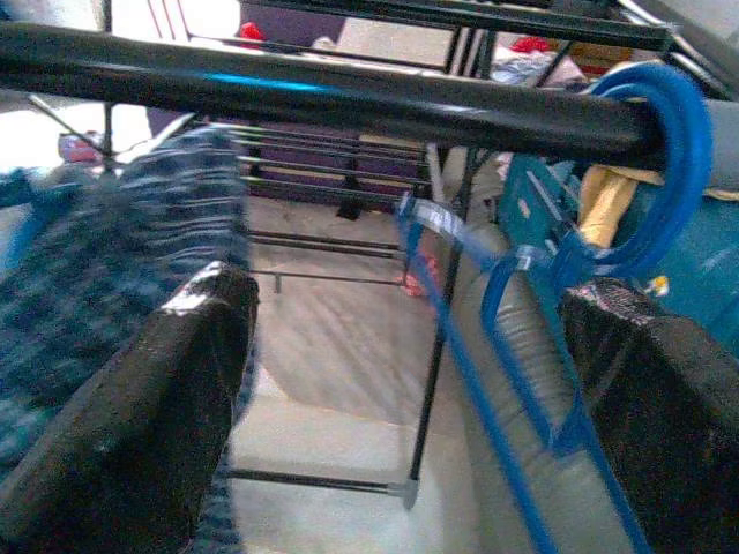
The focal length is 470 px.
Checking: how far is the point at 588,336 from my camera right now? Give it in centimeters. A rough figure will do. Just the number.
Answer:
9
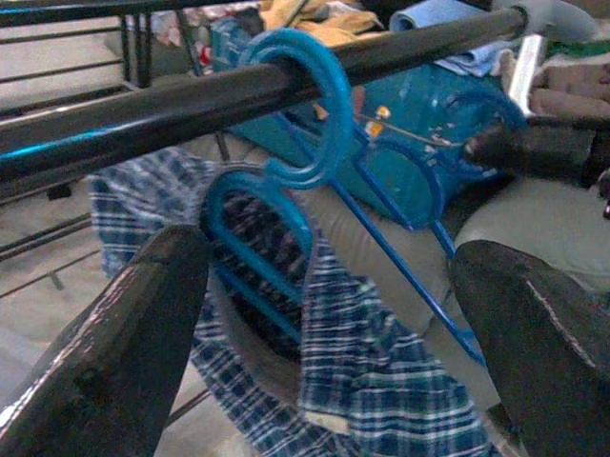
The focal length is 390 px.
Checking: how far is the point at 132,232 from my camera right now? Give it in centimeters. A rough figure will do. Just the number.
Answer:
22
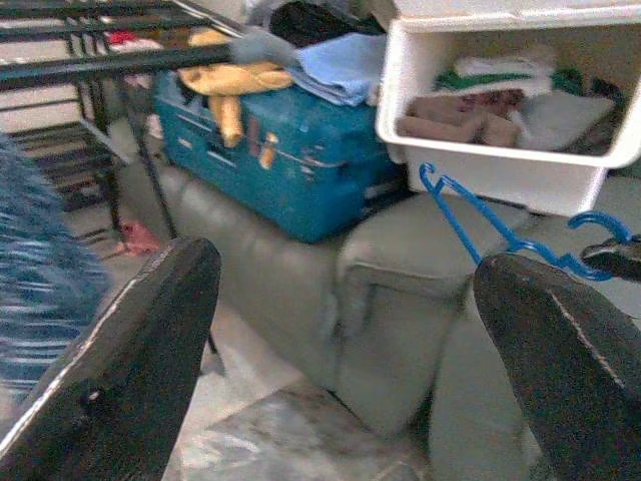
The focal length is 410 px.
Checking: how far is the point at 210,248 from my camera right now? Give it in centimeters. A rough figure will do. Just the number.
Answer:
9
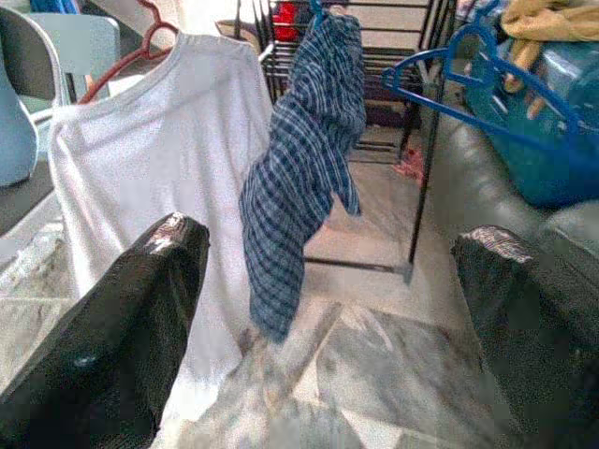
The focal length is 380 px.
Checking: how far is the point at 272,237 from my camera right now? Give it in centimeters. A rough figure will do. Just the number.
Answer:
46
